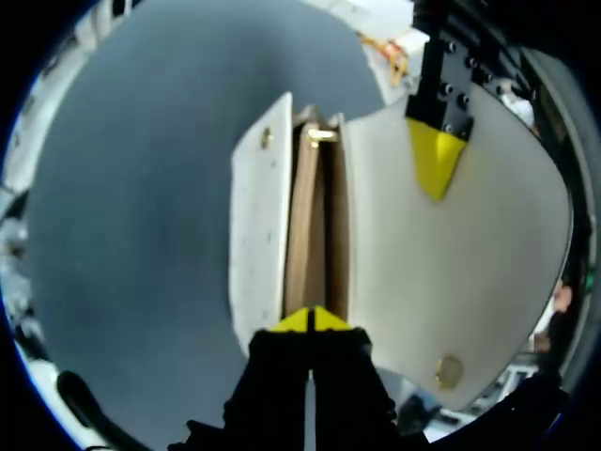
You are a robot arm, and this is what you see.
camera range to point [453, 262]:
0.09 metres
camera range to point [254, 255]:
0.15 metres
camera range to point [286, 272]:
0.12 metres
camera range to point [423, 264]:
0.10 metres
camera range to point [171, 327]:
0.16 metres
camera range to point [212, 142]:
0.20 metres
